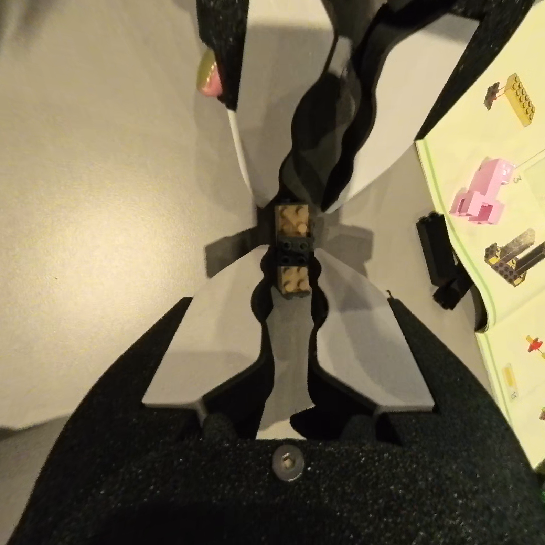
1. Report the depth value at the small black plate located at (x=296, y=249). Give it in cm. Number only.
13.6
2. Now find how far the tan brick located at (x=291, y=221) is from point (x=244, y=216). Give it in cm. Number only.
2.7
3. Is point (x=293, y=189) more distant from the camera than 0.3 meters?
no
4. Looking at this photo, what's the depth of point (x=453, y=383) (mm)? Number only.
65
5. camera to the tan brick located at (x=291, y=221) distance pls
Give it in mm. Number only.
144
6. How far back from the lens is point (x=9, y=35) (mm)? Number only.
116
